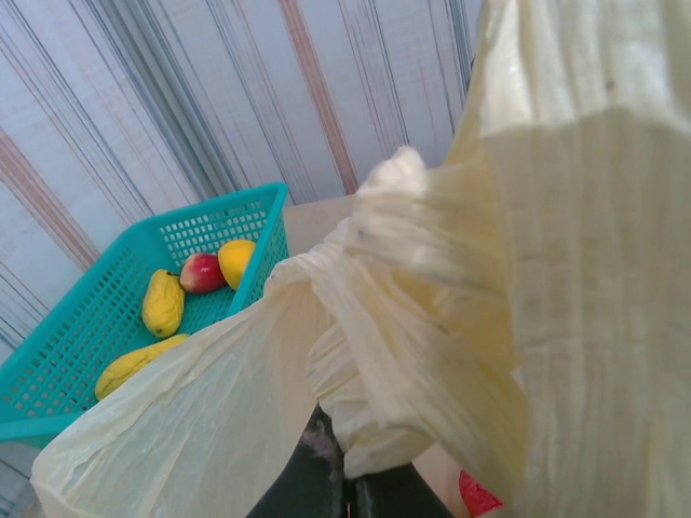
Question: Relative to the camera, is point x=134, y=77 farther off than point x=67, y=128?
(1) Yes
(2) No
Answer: (1)

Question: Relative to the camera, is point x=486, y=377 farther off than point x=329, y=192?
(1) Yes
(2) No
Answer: (2)

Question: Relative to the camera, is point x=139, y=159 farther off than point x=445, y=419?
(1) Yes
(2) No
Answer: (1)

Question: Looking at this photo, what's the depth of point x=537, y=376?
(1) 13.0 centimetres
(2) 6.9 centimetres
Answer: (2)

